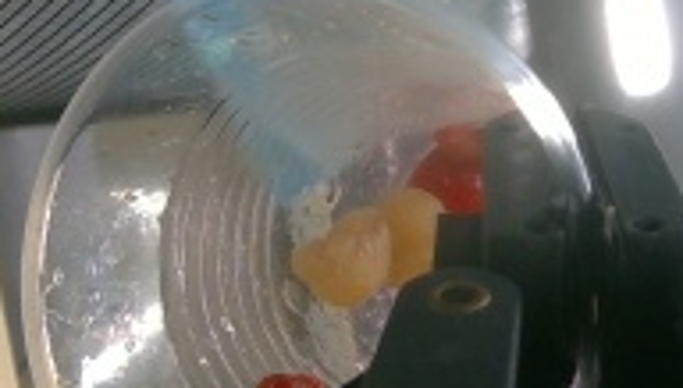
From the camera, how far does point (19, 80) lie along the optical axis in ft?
0.784

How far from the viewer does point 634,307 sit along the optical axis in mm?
73

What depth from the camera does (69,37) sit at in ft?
0.732

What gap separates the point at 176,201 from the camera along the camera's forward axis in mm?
156

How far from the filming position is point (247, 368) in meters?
0.155

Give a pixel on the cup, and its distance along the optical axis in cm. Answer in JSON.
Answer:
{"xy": [179, 279], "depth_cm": 15.7}

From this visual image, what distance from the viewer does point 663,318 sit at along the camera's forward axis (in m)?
0.073

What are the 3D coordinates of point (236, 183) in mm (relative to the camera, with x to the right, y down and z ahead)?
(-19, -2, 155)

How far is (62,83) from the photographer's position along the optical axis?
0.242 metres

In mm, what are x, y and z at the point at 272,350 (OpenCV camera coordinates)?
(-12, 29, 154)

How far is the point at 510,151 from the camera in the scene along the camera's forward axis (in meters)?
0.094
